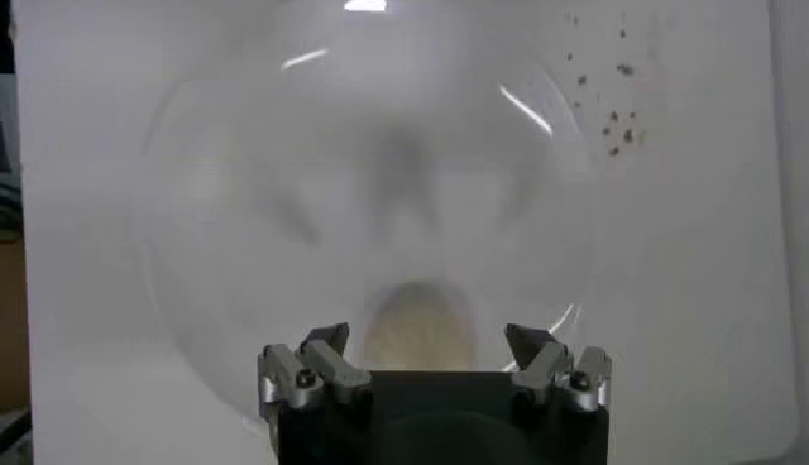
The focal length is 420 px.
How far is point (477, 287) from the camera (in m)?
0.319
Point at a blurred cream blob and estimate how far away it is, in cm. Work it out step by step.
Position in the image: (420, 326)
Opposite edges: (369, 327), (470, 327)
Size in pixels = 470 - 369 = 101 px
True size ≈ 7.7 cm
Depth = focal length × true size / size in pixels = 420 × 7.7 / 101 = 32.0 cm
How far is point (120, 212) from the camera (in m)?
0.278
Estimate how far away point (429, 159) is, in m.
0.312
